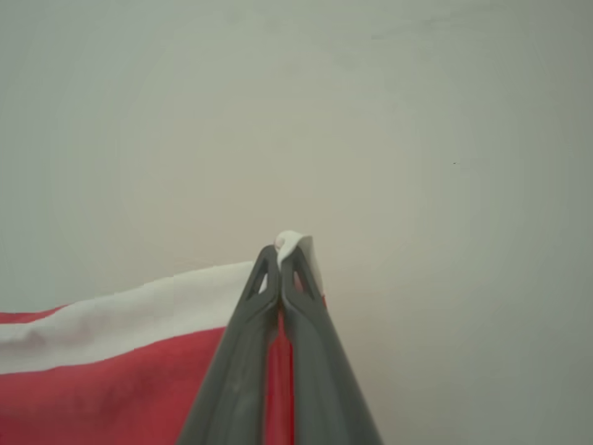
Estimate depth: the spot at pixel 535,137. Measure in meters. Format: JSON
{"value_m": 0.224}
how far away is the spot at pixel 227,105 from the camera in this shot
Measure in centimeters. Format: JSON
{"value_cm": 27.9}
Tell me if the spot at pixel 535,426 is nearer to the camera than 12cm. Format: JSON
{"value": false}
